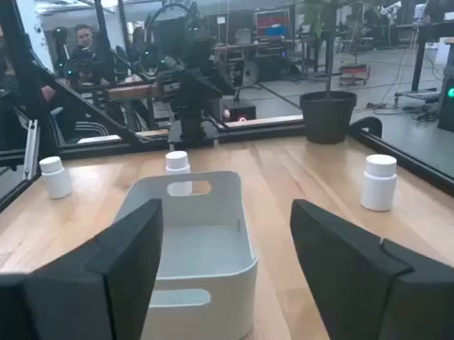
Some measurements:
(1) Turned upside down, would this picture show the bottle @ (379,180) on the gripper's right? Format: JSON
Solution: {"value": "no"}
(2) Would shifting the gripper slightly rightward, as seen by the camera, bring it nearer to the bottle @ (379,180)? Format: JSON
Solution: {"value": "yes"}
